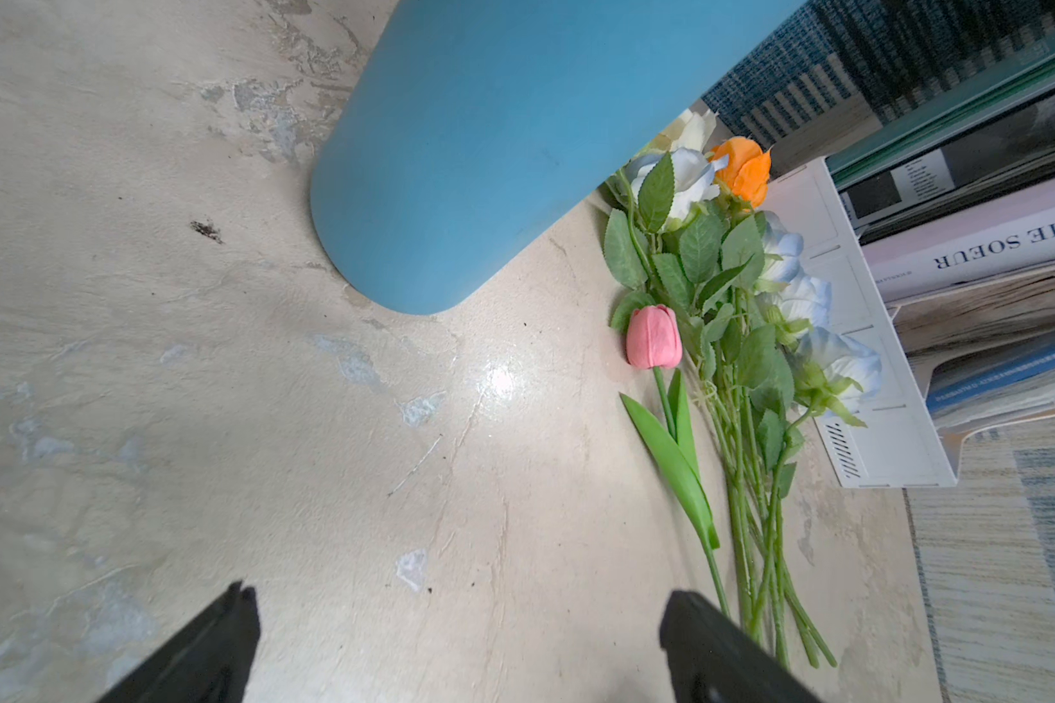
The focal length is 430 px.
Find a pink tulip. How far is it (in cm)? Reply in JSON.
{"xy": [654, 342], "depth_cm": 29.5}
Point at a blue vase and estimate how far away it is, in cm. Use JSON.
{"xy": [513, 94], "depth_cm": 11.5}
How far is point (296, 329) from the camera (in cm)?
19.4
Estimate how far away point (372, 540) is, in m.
0.191
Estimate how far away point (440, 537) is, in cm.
20.9
